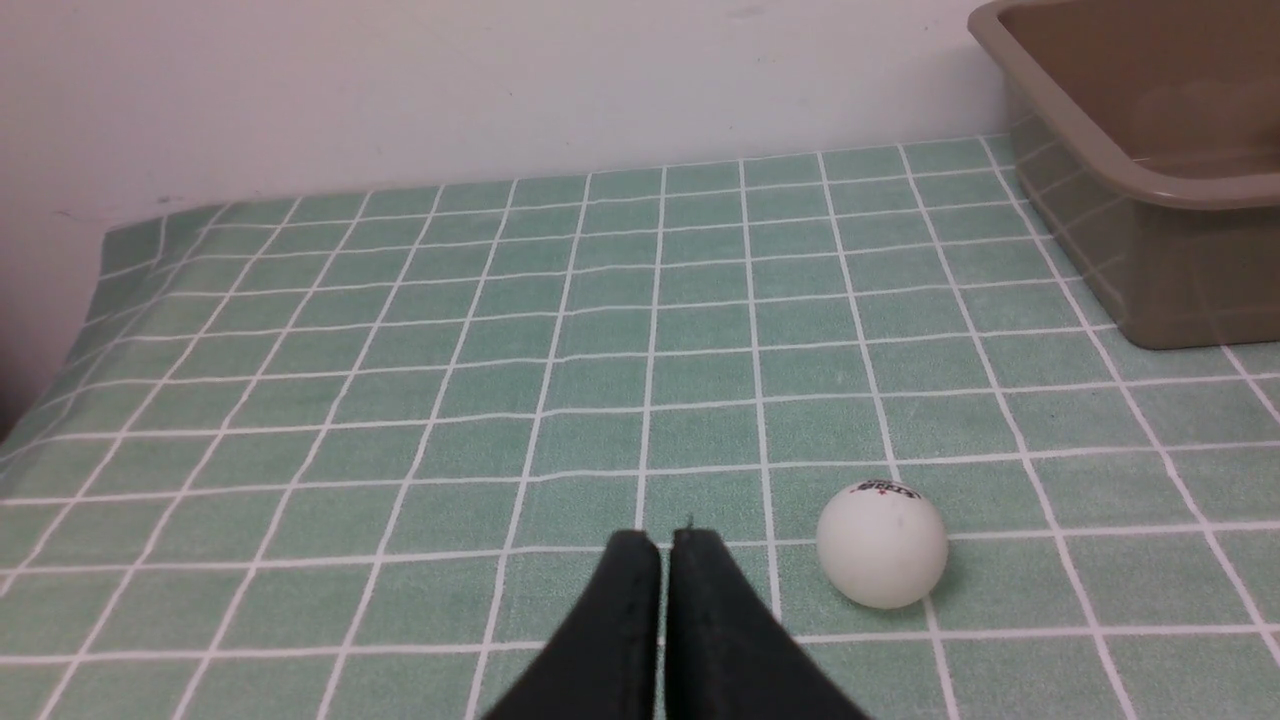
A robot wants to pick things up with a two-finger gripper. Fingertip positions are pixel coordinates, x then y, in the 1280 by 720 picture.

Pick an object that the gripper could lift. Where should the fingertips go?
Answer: [[775, 617], [998, 549]]

